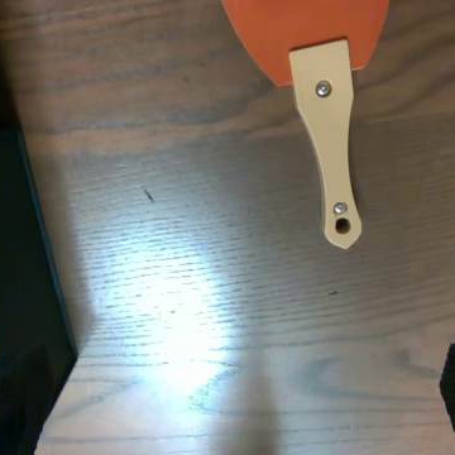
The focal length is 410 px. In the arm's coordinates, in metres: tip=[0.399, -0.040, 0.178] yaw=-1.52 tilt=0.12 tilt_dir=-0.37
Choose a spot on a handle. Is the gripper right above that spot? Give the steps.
Handle: at (319, 62)
Spot straight below the gripper: (232, 188)
Offset right in the picture ~ 0.050 m
Offset up in the picture ~ 0.077 m
Picture right, in the arm's axes = (cos(yaw), sin(yaw)) = (cos(-1.52), sin(-1.52)) = (0.051, -0.999)
Picture up, in the arm's axes = (-sin(yaw), cos(yaw)) = (0.999, 0.051)
Move = offset right * picture right + offset up * picture up = 0.050 * (0.051, -0.999) + 0.077 * (0.999, 0.051) = (0.079, -0.046) m
New position = tip + move = (0.399, -0.040) + (0.079, -0.046) = (0.478, -0.086) m
Distance to move = sqrt(0.079**2 + (-0.046)**2) = 0.091 m
Lined up (within 0.02 m)? 0.091 >= 0.02, so no
